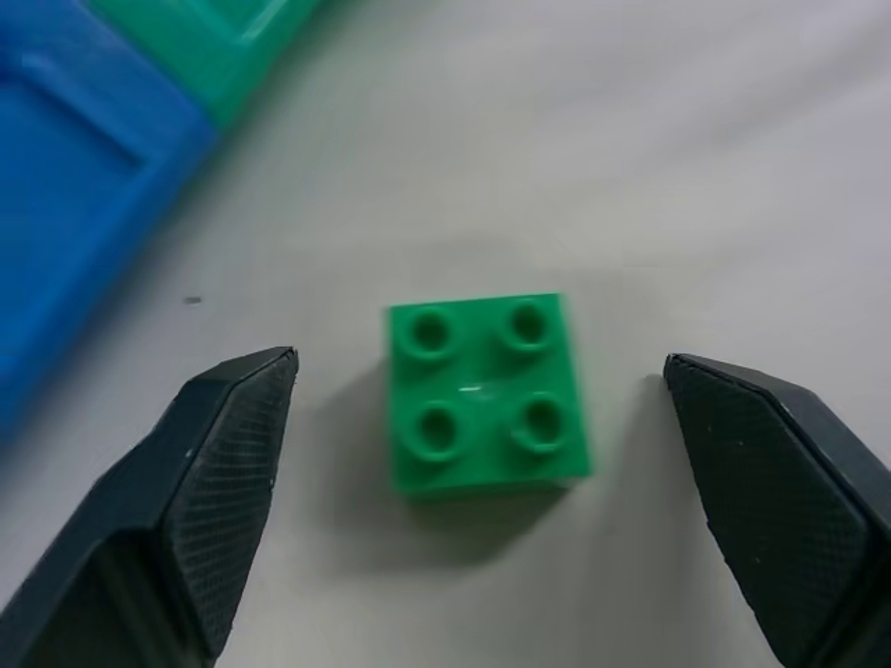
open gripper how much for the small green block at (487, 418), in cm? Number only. 3.1
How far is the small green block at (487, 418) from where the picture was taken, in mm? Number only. 91
